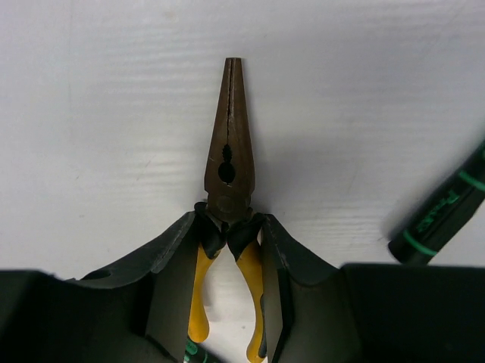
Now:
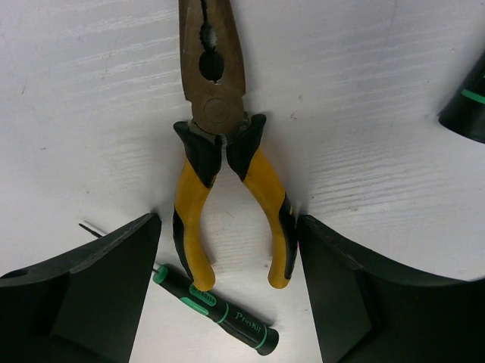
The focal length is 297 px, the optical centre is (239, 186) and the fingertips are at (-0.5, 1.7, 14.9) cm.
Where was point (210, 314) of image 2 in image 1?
[190, 361]
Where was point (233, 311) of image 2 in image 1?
[210, 360]
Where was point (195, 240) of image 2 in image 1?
[197, 297]
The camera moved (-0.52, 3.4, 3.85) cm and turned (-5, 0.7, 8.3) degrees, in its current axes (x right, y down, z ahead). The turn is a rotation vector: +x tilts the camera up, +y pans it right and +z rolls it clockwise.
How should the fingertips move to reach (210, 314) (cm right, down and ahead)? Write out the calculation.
Match in image 1: (190, 361)
Lens distortion: too large to triangulate
Depth by eye ~ 17.7 cm
Right of the camera = (x - centre x) * depth / focal length = (210 - 239) * 17.7 / 297 = -1.7 cm
Down from the camera = (y - centre y) * depth / focal length = (314 - 186) * 17.7 / 297 = 7.6 cm
From the fingertips = (right, down, depth) - fingertips = (-1.7, 7.6, 17.7) - (-0.5, 1.7, 14.9) = (-1.2, 5.9, 2.8) cm
Would the fingertips close on that exact spot? no
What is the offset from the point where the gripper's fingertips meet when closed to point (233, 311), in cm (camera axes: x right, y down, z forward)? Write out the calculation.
Match in image 1: (210, 360)
Lens distortion: too large to triangulate
Depth by eye ~ 18.5 cm
Right of the camera = (x - centre x) * depth / focal length = (233 - 239) * 18.5 / 297 = -0.4 cm
Down from the camera = (y - centre y) * depth / focal length = (311 - 186) * 18.5 / 297 = 7.8 cm
From the fingertips = (right, down, depth) - fingertips = (-0.4, 7.8, 18.5) - (-0.5, 1.7, 14.9) = (0.1, 6.1, 3.6) cm
Would the fingertips close on that exact spot? no
